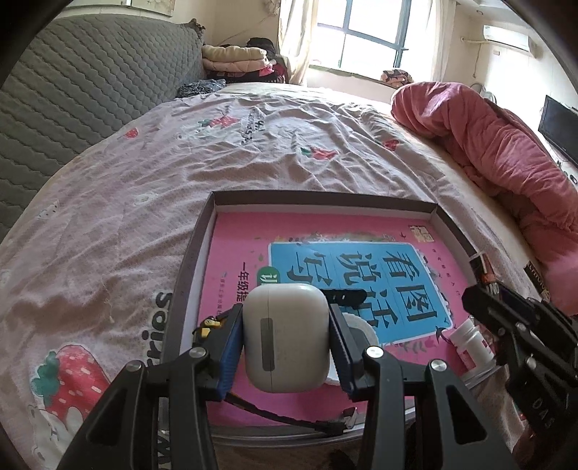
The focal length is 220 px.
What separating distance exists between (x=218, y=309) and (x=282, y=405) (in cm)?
8.7

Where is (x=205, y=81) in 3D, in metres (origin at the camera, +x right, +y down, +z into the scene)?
(-0.534, -1.112, 1.048)

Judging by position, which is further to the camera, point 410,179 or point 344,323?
point 410,179

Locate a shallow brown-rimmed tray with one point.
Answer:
[197,246]

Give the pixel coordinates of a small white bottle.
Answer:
(470,344)

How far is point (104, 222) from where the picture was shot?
0.681ft

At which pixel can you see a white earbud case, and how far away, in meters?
(287, 336), 0.099 meters

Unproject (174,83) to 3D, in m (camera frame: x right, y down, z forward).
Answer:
(-0.606, -0.912, 0.815)

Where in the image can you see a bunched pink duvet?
(499, 159)

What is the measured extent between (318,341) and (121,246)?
216mm

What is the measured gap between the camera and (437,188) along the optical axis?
362mm

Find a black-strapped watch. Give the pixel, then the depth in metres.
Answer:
(343, 297), 0.168 metres

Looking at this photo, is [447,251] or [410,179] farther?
[410,179]

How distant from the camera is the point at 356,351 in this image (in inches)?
3.16

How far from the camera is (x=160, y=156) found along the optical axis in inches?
13.13

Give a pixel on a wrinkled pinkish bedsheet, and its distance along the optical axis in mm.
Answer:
(126, 203), 238 mm

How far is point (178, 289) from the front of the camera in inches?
5.63

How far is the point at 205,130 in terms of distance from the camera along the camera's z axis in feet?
1.41

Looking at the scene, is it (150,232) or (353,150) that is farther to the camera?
(353,150)

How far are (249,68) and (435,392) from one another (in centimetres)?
188.0

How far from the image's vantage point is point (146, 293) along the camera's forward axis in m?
0.16

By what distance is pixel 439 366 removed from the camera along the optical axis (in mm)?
63
